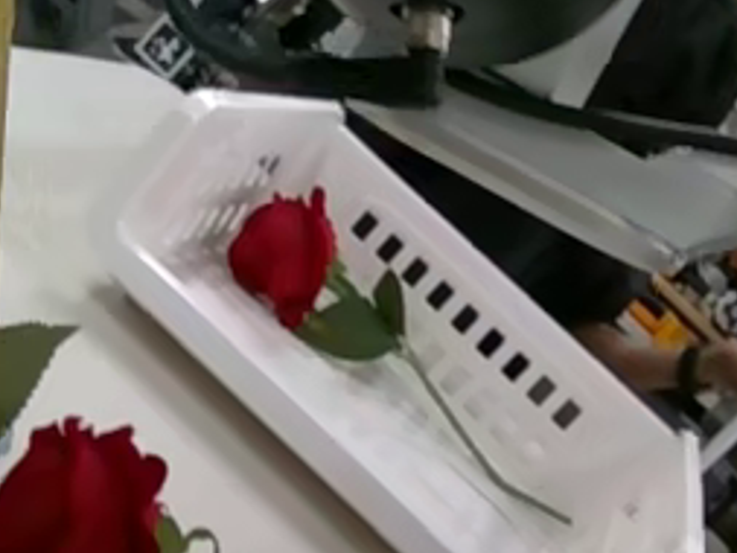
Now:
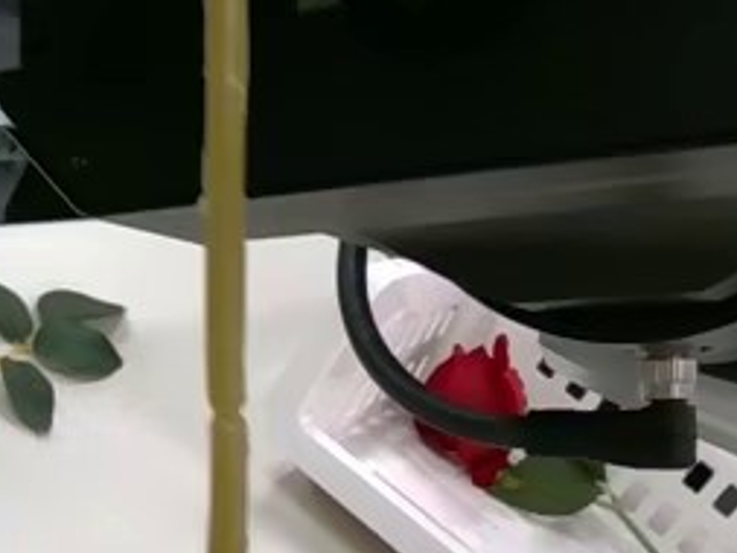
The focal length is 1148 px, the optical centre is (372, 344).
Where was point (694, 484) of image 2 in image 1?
[485, 349]
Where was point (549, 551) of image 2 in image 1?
[347, 394]
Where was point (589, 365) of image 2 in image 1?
[371, 19]
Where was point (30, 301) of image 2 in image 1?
out of view
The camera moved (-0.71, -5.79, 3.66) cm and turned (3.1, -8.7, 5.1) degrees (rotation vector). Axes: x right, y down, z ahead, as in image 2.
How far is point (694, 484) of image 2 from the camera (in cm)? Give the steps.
Same point in image 1: (485, 349)
Lens distortion: small
Without the rotation = (485, 349) rotated by (-3.1, 8.7, -5.1) degrees = (668, 394)
Parallax in y = 394 − 484 = -90 px
Pixels from centre = 394 − 344 = 50 px
Depth = (focal length × move down − pixels from centre × move ahead) / parallax = (1148 × (-5.79) − 50 × 3.66) / (-90) = (-6646.92 − 183) / (-90) = -6829.92 / (-90) = 75.9 cm
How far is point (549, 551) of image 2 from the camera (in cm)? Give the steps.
Same point in image 1: (347, 394)
Lens distortion: small
Without the rotation = (347, 394) rotated by (-3.1, 8.7, -5.1) degrees = (530, 451)
Parallax in y = 451 − 551 = -100 px
Pixels from centre = 451 − 344 = 107 px
Depth = (focal length × move down − pixels from centre × move ahead) / parallax = (1148 × (-5.79) − 107 × 3.66) / (-100) = (-6646.92 − 391.62) / (-100) = -7038.54 / (-100) = 70.4 cm
